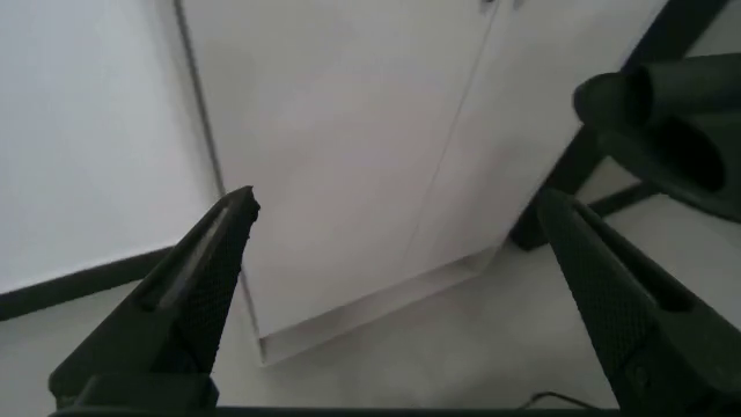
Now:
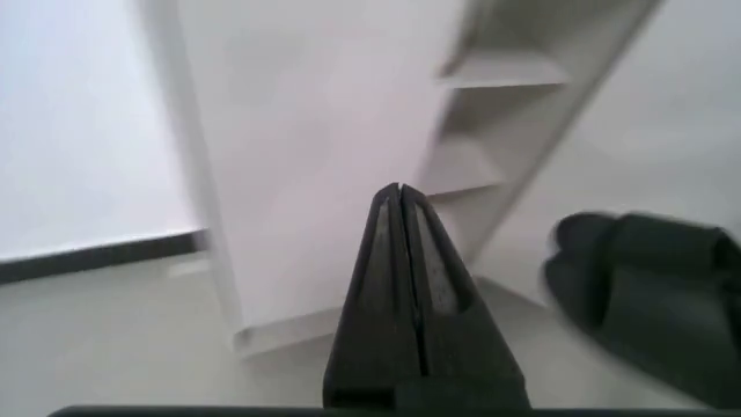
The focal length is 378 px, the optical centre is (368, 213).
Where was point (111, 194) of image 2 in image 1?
[94, 122]
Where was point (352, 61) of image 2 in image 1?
out of view
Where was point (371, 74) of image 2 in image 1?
out of view
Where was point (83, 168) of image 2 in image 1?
[54, 86]
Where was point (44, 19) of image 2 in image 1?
out of view
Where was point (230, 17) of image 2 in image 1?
out of view
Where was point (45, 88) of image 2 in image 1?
out of view
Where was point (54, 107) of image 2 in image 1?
out of view
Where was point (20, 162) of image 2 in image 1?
out of view
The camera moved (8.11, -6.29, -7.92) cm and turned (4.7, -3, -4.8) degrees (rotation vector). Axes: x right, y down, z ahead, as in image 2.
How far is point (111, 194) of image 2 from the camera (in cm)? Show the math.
Match in image 1: (94, 122)
Lens distortion: small
Without the rotation = (94, 122) rotated by (-4.7, 3, 4.8) degrees = (134, 136)
Disparity in y = 136 − 194 = -58 px
Pixels from centre = 136 − 213 = -77 px
Depth = (focal length × move down − pixels from centre × move ahead) / disparity = (378 × (-6.29) − (-77) × (-7.92)) / (-58) = (-2377.62 − 609.84) / (-58) = -2987.46 / (-58) = 51.5 cm
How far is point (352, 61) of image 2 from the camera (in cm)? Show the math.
Match in image 1: out of view, so can't triangulate
Estimated depth ≈ 26.3 cm
